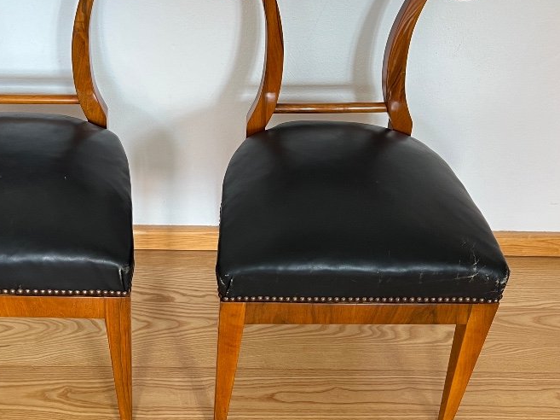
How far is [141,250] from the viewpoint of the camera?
1.76 m

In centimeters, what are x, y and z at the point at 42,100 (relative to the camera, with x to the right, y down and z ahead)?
(-46, -21, 129)

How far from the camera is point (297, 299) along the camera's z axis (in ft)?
3.70

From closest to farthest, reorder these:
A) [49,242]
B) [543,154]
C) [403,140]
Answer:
[49,242], [403,140], [543,154]

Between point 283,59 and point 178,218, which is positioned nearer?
point 283,59

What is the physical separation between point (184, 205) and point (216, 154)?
0.56ft

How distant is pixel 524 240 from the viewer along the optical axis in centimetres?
184

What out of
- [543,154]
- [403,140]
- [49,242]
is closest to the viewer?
[49,242]

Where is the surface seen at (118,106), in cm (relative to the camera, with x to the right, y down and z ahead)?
(-36, -23, 149)

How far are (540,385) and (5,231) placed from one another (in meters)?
1.13

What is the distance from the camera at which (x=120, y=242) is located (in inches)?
43.1

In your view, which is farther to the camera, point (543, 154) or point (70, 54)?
point (543, 154)

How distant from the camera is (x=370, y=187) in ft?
3.88

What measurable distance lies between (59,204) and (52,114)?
1.01ft

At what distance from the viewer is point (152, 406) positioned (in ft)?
4.57

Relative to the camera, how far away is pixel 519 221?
5.96 ft

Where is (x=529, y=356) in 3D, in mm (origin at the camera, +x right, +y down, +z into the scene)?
(533, 311, 1603)

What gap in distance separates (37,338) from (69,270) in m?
0.52

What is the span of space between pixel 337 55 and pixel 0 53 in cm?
71

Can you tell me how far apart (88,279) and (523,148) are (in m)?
1.08

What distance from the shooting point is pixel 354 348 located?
1.57 metres

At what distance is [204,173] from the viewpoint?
1628 millimetres
